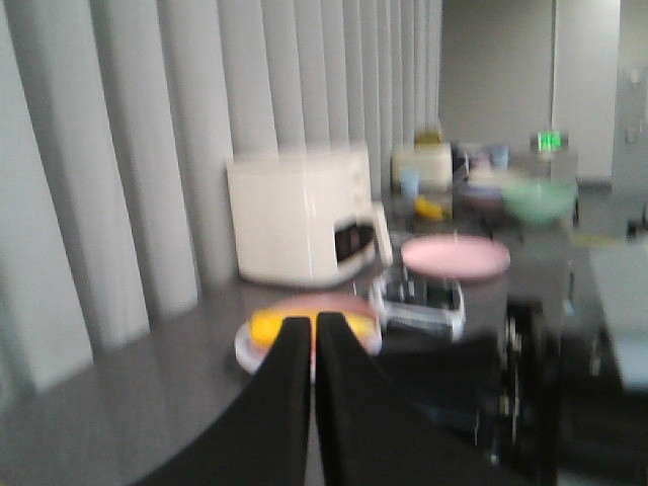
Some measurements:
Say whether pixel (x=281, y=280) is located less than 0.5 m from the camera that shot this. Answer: No.
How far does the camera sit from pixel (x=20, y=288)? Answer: 0.675 m.
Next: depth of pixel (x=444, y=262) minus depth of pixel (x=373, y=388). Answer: 1.024 m.
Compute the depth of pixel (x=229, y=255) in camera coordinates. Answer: 1.057 m.
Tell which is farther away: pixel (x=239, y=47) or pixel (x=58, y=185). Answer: Pixel (x=239, y=47).
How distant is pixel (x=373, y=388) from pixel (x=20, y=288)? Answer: 0.730 m.
